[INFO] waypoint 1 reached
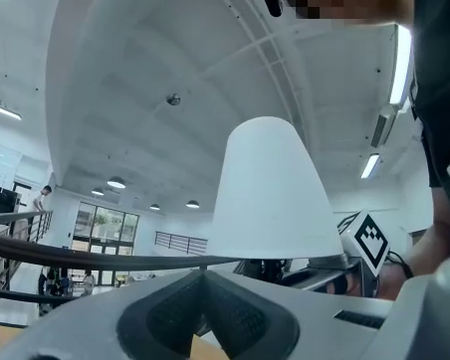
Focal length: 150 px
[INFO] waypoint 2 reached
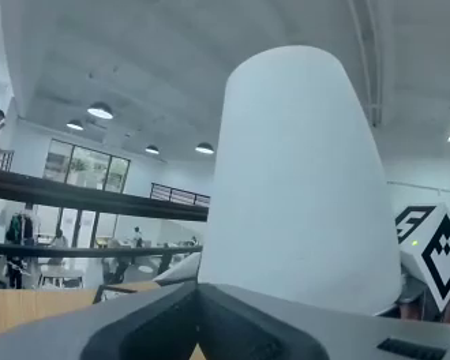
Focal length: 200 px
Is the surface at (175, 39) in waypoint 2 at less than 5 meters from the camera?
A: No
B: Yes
B: Yes
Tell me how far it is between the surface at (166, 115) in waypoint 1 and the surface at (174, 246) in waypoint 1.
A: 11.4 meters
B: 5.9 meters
B: 5.9 meters
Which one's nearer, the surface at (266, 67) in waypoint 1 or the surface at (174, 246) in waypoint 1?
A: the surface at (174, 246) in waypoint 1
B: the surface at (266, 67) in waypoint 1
B: the surface at (266, 67) in waypoint 1
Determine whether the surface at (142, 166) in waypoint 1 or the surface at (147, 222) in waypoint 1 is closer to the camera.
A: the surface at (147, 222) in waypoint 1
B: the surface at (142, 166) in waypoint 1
B: the surface at (142, 166) in waypoint 1
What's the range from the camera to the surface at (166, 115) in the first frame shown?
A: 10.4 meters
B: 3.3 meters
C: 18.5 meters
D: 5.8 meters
B: 3.3 meters
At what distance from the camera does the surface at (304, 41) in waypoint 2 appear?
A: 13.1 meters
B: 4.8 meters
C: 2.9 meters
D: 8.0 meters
C: 2.9 meters
